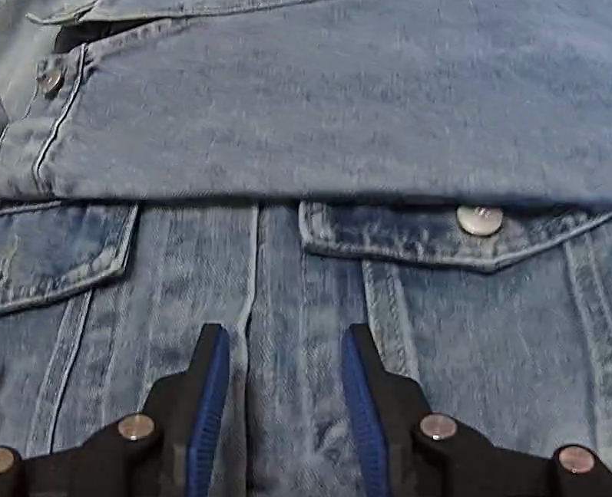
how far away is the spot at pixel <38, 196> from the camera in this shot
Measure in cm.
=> 19.6
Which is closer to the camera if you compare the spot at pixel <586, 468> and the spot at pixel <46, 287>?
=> spot at pixel <586, 468>
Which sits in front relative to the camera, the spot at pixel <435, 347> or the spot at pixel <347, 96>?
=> spot at pixel <435, 347>
